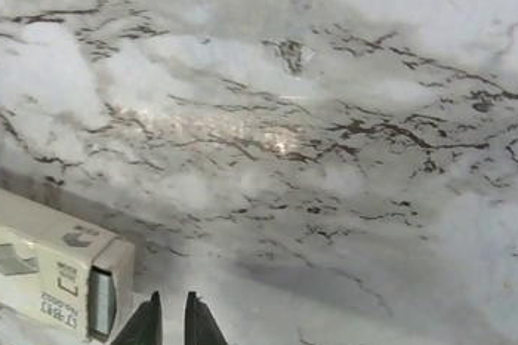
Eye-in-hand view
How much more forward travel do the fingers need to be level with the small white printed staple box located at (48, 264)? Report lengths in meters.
0.018 meters or so.
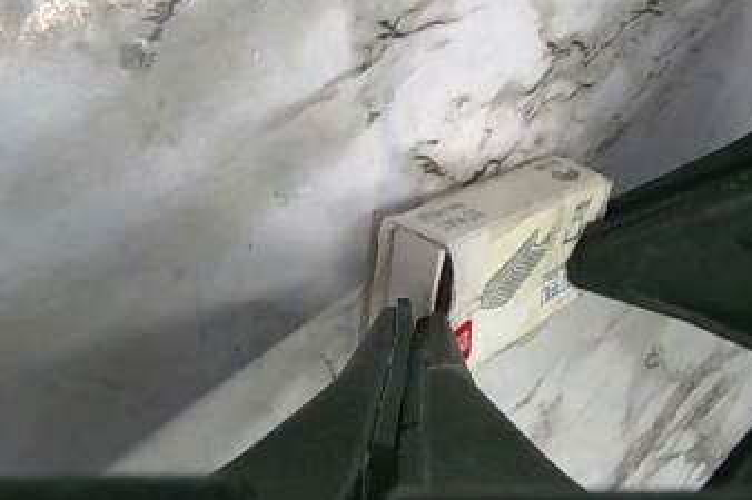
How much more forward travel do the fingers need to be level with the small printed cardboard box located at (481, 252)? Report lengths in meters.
0.015 meters or so.
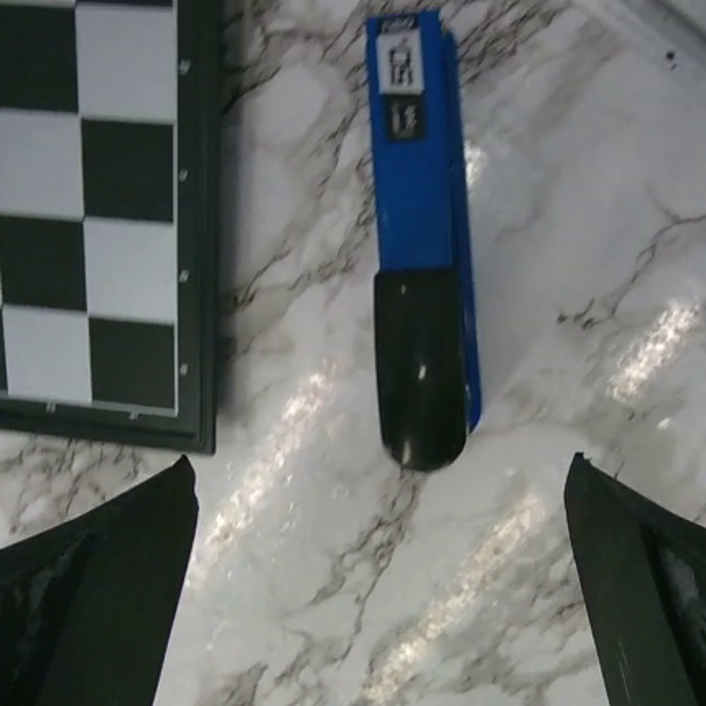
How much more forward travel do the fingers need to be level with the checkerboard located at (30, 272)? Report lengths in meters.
0.115 meters or so.
